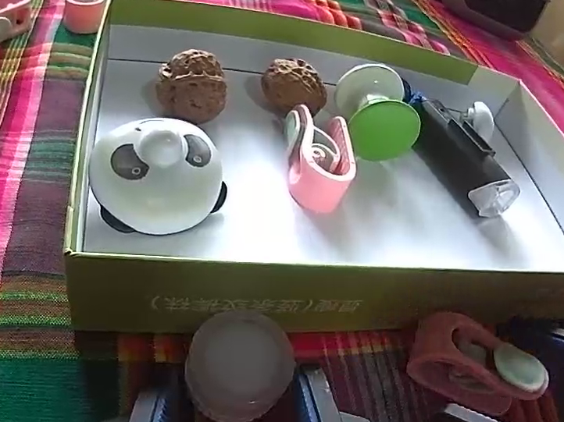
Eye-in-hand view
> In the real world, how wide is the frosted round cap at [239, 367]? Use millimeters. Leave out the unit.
30
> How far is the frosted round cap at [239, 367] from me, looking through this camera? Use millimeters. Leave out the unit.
116
